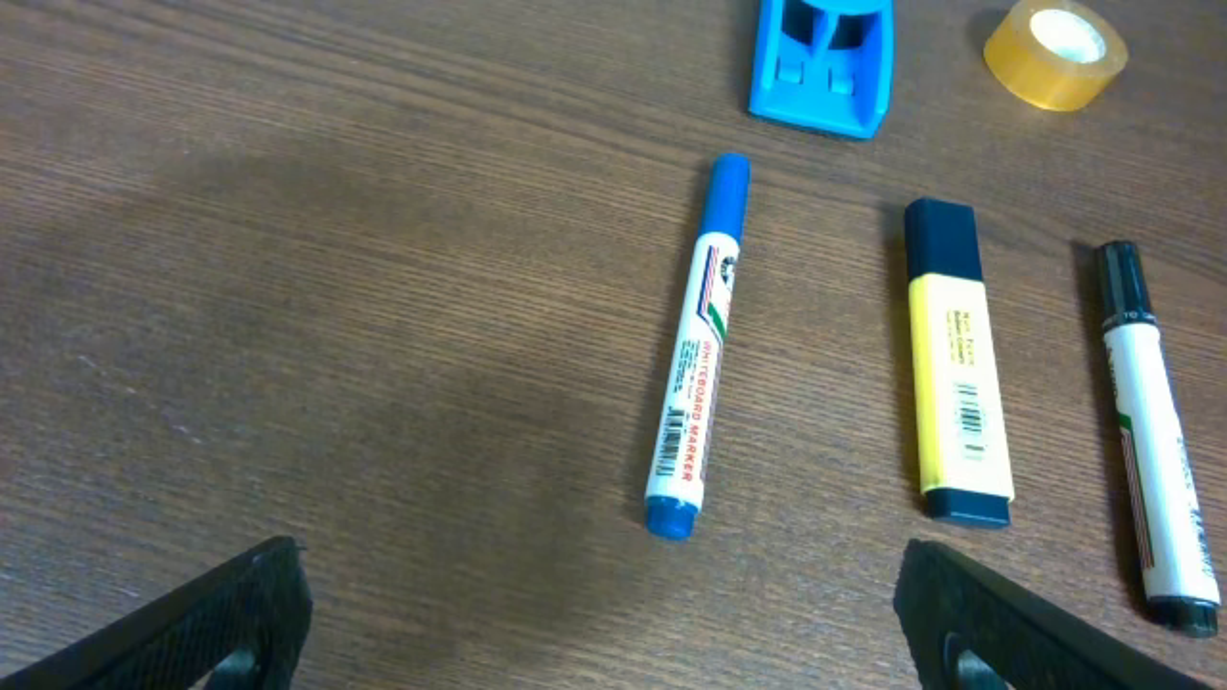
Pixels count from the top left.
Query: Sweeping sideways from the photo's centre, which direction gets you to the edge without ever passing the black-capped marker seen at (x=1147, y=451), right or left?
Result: Left.
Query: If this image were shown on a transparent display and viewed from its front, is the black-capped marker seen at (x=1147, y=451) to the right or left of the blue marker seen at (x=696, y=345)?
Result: Right.
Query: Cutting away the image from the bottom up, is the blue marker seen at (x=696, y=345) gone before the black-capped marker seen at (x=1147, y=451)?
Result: No.
